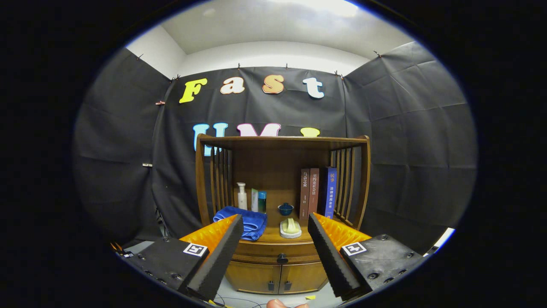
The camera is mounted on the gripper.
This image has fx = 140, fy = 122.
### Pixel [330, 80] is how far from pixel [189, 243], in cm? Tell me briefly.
165.5 cm or so.

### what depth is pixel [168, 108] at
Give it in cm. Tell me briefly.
Pixel [168, 108] sits about 103.0 cm away.

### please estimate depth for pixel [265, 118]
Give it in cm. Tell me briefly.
It's roughly 112.8 cm from the lens.

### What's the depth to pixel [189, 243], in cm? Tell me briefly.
Roughly 6.3 cm.

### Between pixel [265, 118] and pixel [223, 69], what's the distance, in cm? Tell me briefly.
Around 88.8 cm.

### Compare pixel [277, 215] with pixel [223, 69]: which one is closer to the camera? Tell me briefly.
It's pixel [277, 215].

